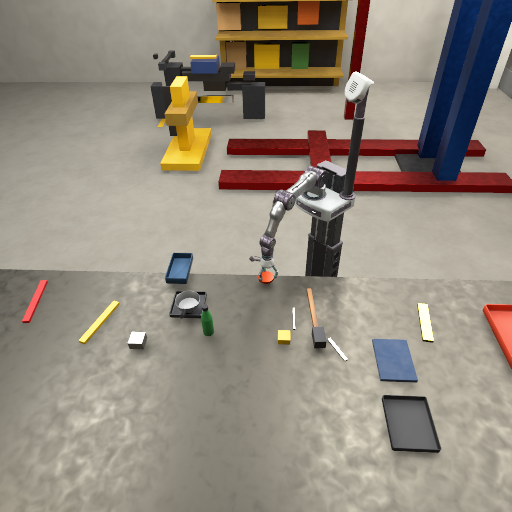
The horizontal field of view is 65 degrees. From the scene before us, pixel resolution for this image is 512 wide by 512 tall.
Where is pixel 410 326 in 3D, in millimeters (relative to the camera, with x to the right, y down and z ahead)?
(764, 349, 1983)

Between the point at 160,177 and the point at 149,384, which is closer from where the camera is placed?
the point at 149,384

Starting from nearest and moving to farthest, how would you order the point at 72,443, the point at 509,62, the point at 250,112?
the point at 72,443 < the point at 250,112 < the point at 509,62

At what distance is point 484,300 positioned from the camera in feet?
6.907

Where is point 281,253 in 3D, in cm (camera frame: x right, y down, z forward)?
(24.8, -2.4, 389.4)

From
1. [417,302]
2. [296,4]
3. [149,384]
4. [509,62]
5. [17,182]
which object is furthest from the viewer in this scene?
[509,62]

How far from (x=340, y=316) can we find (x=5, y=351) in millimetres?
1636

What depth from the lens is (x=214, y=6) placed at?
7.056 meters

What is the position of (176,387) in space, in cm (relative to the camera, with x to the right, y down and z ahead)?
(-34.7, 57.4, 175.1)

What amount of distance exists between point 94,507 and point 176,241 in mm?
2866

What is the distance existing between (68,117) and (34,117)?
1.897ft

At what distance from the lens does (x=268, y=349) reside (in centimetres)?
189.5

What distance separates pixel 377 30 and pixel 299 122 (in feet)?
8.470

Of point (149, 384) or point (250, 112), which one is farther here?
point (250, 112)

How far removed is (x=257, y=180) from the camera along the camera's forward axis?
15.508 feet

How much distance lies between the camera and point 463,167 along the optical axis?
16.787 feet

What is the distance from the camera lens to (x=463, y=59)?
444.0 centimetres

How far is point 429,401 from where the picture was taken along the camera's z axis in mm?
1680

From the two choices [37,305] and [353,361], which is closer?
[353,361]

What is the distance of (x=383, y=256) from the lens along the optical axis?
383.3 cm

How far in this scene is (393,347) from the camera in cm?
186.8

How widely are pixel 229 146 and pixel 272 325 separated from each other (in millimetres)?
3908

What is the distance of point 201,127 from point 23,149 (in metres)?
2.575
